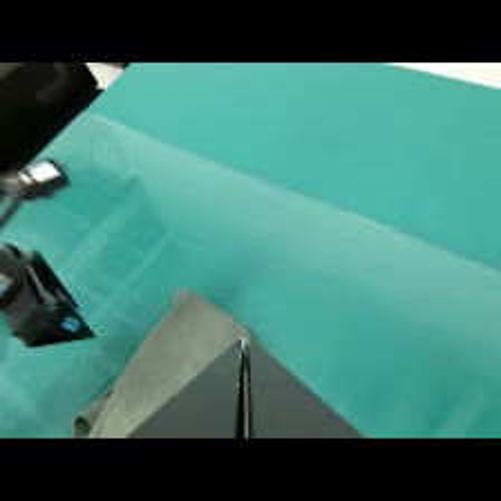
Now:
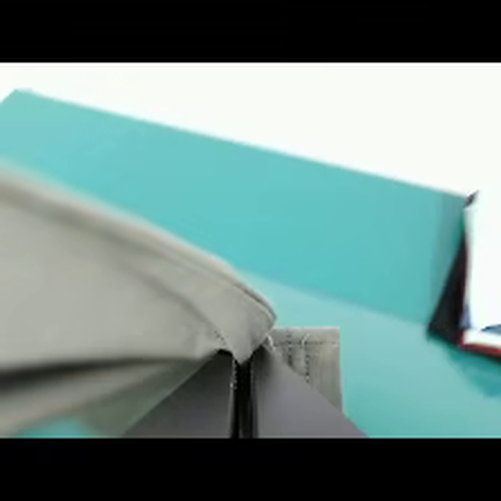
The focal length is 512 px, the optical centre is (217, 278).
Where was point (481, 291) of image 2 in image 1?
out of view
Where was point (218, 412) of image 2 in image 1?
on the gripper
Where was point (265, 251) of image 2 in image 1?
[435, 202]
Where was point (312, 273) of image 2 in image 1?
[497, 238]
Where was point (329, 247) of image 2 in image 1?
out of view
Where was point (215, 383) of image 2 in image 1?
on the gripper
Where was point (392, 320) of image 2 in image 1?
out of view
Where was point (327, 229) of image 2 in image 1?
out of view
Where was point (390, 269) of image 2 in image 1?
out of view
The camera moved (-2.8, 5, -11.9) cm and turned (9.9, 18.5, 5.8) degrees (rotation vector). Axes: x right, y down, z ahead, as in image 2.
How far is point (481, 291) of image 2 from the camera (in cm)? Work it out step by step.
Match in image 1: out of view, so can't triangulate
Depth by eye ≈ 72.1 cm
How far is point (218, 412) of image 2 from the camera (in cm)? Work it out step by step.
Match in image 1: it moves with the camera, so can't triangulate
Depth by eye ≈ 11.8 cm
